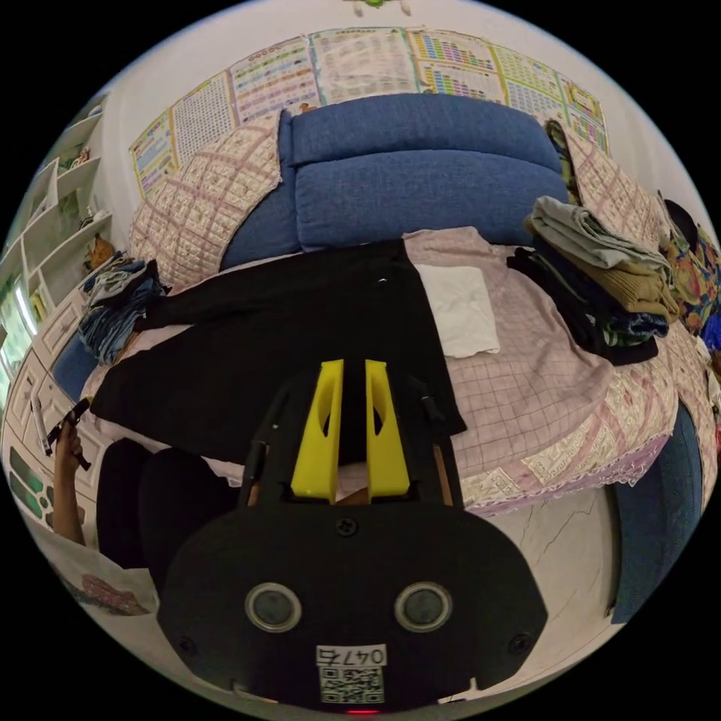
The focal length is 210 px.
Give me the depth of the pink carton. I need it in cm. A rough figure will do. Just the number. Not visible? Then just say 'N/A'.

N/A

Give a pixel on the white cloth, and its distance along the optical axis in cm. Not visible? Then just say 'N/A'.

<462, 312>, 46cm

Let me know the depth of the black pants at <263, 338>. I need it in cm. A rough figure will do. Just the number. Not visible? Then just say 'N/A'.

48

